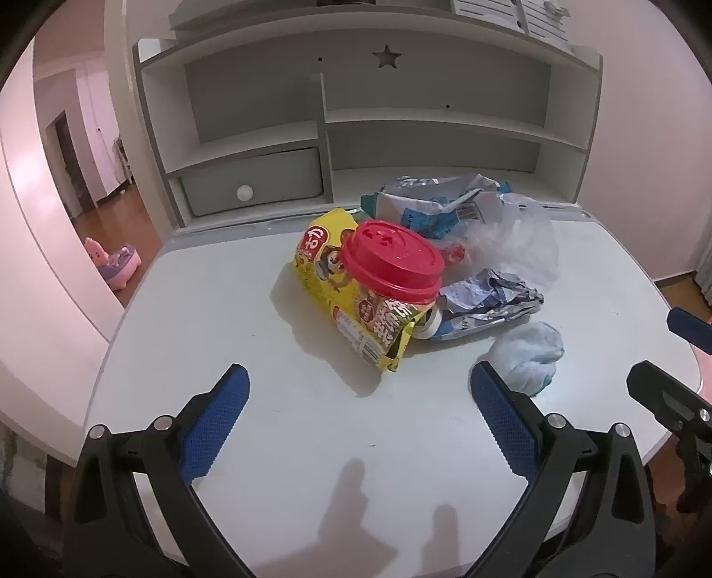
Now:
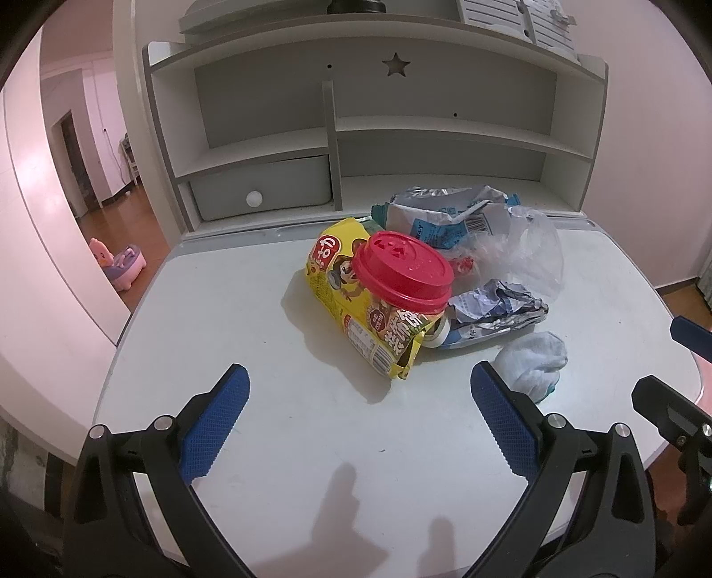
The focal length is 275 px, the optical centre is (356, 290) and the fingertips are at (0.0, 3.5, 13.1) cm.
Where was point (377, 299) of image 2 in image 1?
[365, 289]
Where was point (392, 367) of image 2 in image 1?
[381, 359]
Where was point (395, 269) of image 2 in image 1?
[383, 258]
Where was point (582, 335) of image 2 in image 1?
[578, 326]
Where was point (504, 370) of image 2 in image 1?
[498, 362]
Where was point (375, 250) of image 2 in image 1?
[362, 240]
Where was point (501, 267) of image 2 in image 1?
[493, 257]
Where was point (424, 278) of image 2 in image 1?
[413, 267]
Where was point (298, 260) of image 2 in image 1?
[288, 253]
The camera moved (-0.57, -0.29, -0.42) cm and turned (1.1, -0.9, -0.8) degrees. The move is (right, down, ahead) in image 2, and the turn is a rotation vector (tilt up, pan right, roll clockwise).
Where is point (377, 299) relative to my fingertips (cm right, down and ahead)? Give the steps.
Same point in image 1: (365, 289)
Lens distortion: small
With the camera's turn undone = (365, 289) rotated by (-1.1, 0.9, 0.8) degrees = (369, 294)
Parallax in x = 369 - 377 = -8 px, too small to triangulate
Depth ≈ 19.2 cm
Right of the camera = (x - centre x) × depth / focal length = (377 - 356) × 19.2 / 275 = 1.5 cm
Down from the camera = (y - centre y) × depth / focal length = (299 - 290) × 19.2 / 275 = 0.6 cm
From the fingertips = (right, down, depth) - fingertips = (1.5, 0.6, 19.2) - (0.0, 3.5, 13.1) = (1.5, -2.9, 6.1) cm
Between the fingers? no
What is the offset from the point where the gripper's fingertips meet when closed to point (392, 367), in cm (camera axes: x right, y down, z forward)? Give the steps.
Same point in image 1: (381, 359)
Lens distortion: small
With the camera's turn undone = (381, 359) rotated by (-1.1, 0.9, 0.8) degrees = (384, 365)
Parallax in x = 384 - 392 = -8 px, too small to triangulate
Depth ≈ 18.6 cm
Right of the camera ≈ 2.5 cm
Down from the camera ≈ 5.4 cm
From the fingertips = (right, down, depth) - fingertips = (2.5, 5.4, 18.6) - (0.0, 3.5, 13.1) = (2.5, 1.9, 5.5) cm
Between the fingers? no
